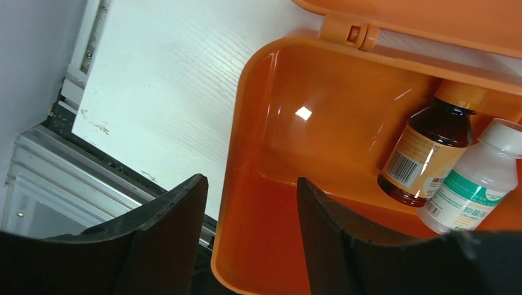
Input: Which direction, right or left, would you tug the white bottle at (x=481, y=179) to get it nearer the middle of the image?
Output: Left
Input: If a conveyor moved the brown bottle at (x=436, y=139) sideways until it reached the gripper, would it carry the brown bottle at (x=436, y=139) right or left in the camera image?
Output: Left
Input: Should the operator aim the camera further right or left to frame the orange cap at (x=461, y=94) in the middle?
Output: Right
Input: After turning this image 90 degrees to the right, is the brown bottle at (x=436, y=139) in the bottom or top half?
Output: Bottom
